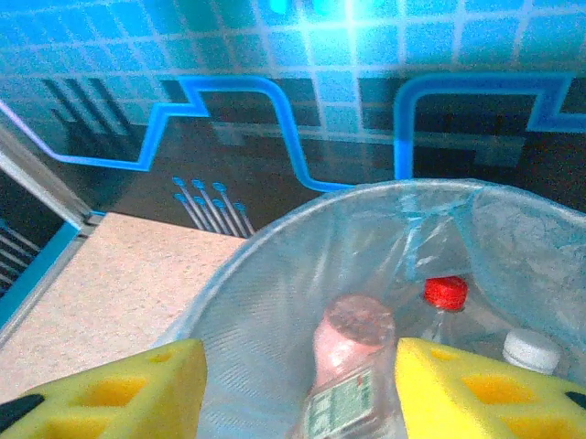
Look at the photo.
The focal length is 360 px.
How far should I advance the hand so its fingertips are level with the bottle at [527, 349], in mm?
Approx. 108 mm
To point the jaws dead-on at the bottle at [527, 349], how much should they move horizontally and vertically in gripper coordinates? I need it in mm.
Right 154 mm, down 109 mm
